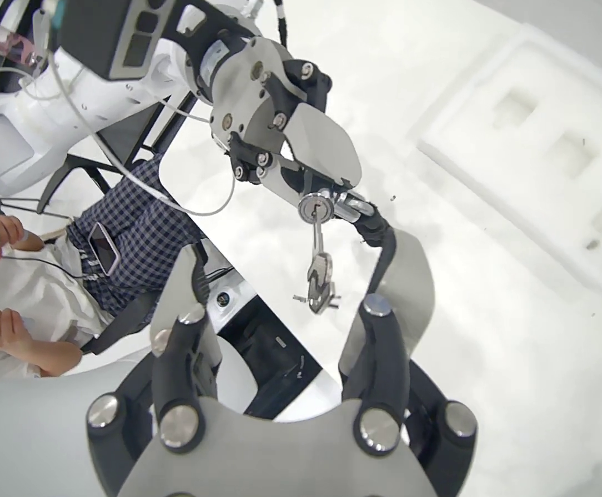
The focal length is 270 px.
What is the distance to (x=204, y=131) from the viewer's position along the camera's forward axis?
0.56m

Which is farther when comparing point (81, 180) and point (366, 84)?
point (81, 180)

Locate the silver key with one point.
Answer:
(320, 269)

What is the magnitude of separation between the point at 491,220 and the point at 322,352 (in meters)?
0.34

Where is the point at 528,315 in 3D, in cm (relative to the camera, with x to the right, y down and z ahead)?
(32.0, 9.4, 36.7)

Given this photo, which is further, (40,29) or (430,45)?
(40,29)

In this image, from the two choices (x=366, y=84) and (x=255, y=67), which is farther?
(x=366, y=84)

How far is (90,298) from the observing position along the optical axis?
670 millimetres

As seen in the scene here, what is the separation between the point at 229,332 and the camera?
2.888 ft

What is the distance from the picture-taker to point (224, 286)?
0.85 metres

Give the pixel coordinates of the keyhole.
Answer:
(314, 207)

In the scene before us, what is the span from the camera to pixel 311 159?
13.6 cm

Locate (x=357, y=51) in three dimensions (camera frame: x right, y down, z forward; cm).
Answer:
(9.8, -34.1, 44.2)

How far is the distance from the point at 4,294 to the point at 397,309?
2.890 feet

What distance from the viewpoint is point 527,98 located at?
1.117 ft

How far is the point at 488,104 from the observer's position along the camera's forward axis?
356 millimetres

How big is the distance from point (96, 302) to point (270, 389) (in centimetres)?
56.9

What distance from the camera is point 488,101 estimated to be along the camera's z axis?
35.6 cm

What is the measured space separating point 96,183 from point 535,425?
1.24 meters
